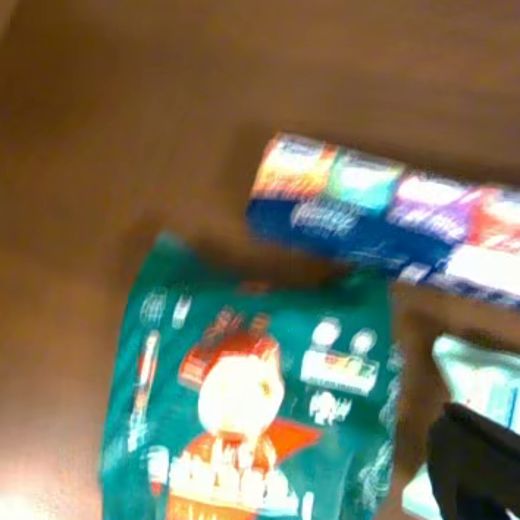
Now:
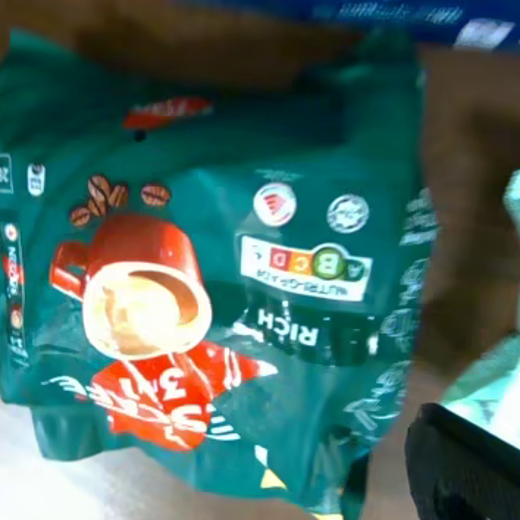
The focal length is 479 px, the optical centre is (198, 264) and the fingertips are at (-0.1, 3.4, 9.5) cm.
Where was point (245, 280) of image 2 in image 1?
[304, 378]
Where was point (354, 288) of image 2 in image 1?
[368, 382]
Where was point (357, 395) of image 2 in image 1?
[368, 461]
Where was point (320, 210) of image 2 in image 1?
[350, 338]
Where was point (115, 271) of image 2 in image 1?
[229, 363]
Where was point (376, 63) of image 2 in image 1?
[366, 277]
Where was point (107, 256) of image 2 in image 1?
[226, 354]
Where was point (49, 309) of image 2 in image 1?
[173, 390]
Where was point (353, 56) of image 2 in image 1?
[350, 274]
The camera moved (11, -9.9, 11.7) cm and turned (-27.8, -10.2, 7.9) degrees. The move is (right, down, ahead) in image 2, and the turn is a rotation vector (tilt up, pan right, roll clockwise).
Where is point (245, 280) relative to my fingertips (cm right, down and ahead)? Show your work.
Match in image 1: (304, 378)
Lens distortion: small
With the camera's turn undone = (304, 378) rotated by (27.8, 10.2, -7.9) degrees = (401, 117)
Parallax in y = 117 − 280 = -163 px
Pixels from centre = 117 − 264 = -147 px
Depth = (focal length × move down − pixels from centre × move ahead) ÷ parallax = (479 × (-9.9) − (-147) × 11.7) ÷ (-163) = (-4742.1 − (-1719.9)) ÷ (-163) = -3022.2 ÷ (-163) = 18.5 cm
Right of the camera = (x − centre x) × depth ÷ focal length = (245 − 198) × 18.5 ÷ 479 = 1.8 cm
Down from the camera = (y − centre y) × depth ÷ focal length = (280 − 264) × 18.5 ÷ 479 = 0.6 cm
From the fingertips = (right, down, depth) − fingertips = (1.8, 0.6, 18.5) − (-0.1, 3.4, 9.5) = (1.9, -2.8, 9.0) cm
Between the fingers? no
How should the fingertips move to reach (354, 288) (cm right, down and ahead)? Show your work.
Match in image 1: (368, 382)
Lens distortion: small
With the camera's turn undone = (368, 382) rotated by (27.8, 10.2, -7.9) degrees = (475, 111)
Parallax in y = 111 − 288 = -177 px
Pixels from centre = 111 − 264 = -153 px
Depth = (focal length × move down − pixels from centre × move ahead) ÷ parallax = (479 × (-9.9) − (-153) × 11.7) ÷ (-177) = (-4742.1 − (-1790.1)) ÷ (-177) = -2952 ÷ (-177) = 16.7 cm
Right of the camera = (x − centre x) × depth ÷ focal length = (354 − 198) × 16.7 ÷ 479 = 5.4 cm
Down from the camera = (y − centre y) × depth ÷ focal length = (288 − 264) × 16.7 ÷ 479 = 0.8 cm
From the fingertips = (right, down, depth) − fingertips = (5.4, 0.8, 16.7) − (-0.1, 3.4, 9.5) = (5.5, -2.6, 7.2) cm
Between the fingers? no
